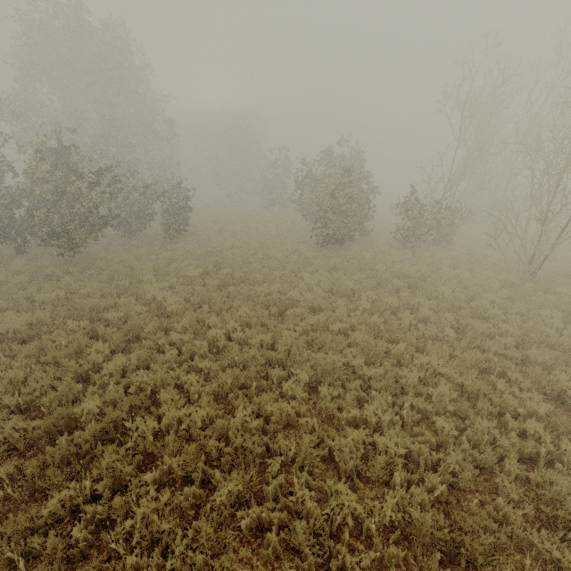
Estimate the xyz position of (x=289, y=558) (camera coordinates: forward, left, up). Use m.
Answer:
(3.84, -0.05, -3.67)

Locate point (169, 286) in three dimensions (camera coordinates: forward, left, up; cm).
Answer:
(1255, 512, -6)

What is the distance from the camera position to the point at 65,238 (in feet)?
45.4

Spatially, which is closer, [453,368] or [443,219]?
[453,368]

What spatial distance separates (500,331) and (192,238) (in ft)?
60.1

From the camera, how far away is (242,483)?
13.8 feet

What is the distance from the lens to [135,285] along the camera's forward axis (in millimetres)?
11680

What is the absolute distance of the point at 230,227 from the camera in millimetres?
24656

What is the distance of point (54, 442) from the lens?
545 cm

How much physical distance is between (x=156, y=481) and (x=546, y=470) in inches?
252

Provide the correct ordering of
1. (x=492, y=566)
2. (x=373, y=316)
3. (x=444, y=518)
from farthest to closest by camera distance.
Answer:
(x=373, y=316)
(x=444, y=518)
(x=492, y=566)

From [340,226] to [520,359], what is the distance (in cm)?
1184

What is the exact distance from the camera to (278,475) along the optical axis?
4.74 meters

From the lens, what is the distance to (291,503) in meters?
4.29

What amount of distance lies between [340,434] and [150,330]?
627cm

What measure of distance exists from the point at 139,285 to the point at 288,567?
414 inches

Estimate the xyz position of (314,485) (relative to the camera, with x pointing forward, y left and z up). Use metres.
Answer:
(4.66, -0.47, -3.27)

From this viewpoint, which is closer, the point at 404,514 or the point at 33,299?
the point at 404,514

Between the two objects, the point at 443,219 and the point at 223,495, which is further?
the point at 443,219

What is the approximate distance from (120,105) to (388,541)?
32386mm

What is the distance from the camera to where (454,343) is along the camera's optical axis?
8102 millimetres

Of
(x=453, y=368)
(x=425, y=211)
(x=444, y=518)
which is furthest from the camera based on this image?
(x=425, y=211)
